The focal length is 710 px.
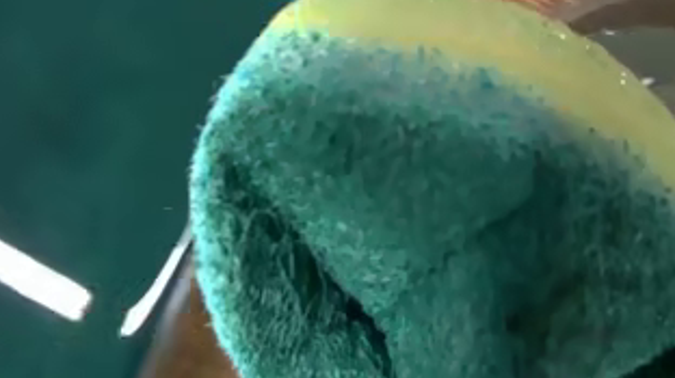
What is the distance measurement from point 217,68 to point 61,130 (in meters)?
0.047

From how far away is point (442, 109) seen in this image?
0.218ft

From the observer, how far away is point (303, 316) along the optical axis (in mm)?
78

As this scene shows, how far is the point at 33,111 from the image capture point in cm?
20.2

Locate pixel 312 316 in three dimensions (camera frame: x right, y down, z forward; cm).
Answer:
(-0.2, 1.4, 7.8)

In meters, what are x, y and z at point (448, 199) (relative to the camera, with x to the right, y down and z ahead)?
(0.011, 0.001, 0.069)

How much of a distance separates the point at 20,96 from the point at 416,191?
0.163m

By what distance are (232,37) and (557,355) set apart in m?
0.143

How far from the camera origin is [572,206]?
0.220ft

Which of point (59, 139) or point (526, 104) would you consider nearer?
point (526, 104)

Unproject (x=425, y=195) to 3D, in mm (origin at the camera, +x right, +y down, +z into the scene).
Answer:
(9, 1, 69)

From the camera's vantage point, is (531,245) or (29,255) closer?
(531,245)

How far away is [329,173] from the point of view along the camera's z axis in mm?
70

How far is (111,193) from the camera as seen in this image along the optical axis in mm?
208

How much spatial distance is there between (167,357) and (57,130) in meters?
0.075

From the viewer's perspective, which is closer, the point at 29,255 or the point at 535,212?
the point at 535,212

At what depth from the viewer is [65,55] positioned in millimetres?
197

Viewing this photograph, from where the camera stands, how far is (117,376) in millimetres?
227

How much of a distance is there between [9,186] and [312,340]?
0.522 feet

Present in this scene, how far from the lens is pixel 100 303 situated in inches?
8.64
